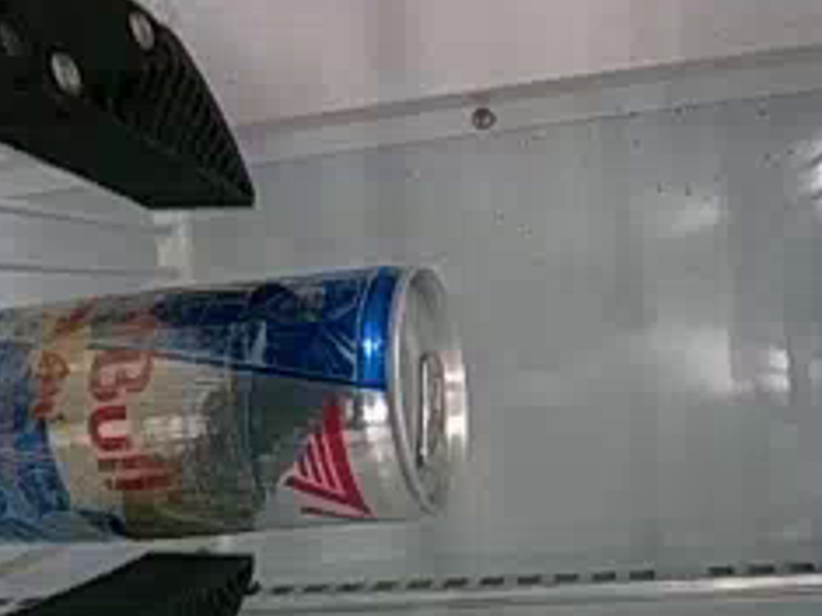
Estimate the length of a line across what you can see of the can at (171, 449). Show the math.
Real size ~ 4.9 cm
Endpoints: (158, 291), (179, 535)
Size in pixels = sqrt((179 - 158)**2 + (535 - 291)**2) = 245 px
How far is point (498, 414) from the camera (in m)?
0.309
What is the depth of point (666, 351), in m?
0.297
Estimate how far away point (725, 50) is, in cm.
27.6
